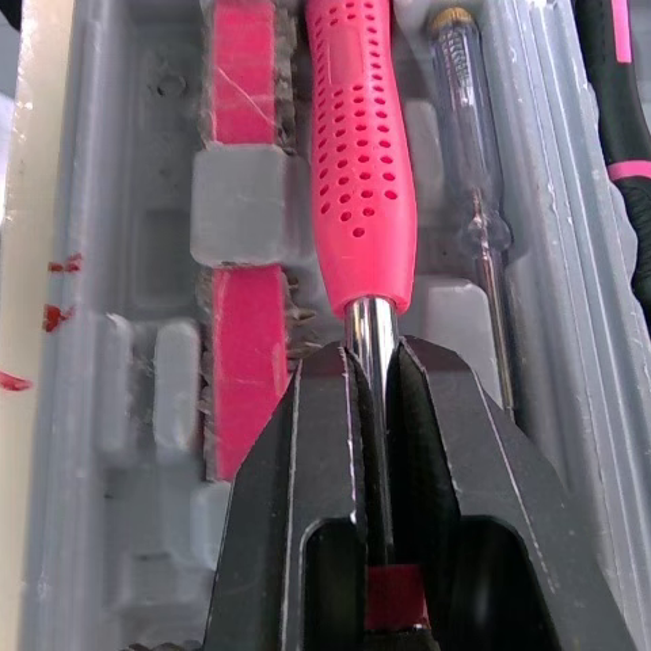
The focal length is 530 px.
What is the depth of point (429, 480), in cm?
6.6
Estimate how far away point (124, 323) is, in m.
0.119
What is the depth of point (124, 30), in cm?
14.2
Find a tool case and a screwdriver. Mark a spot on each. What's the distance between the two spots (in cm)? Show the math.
Tool case: at (105, 521), depth: about 11.0 cm
Screwdriver: at (364, 200), depth: about 10.7 cm
Offset across the image: about 8.6 cm
Depth offset = 11.0 - 10.7 = 0.3 cm
Total distance = sqrt(offset across the image^2 + depth offset^2) = sqrt(8.6^2 + 0.3^2) = 8.6 cm
